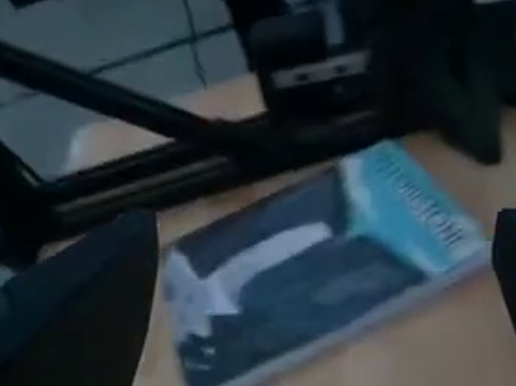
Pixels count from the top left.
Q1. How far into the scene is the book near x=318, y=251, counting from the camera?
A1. The camera sees the book near x=318, y=251 at a depth of 43.7 cm.

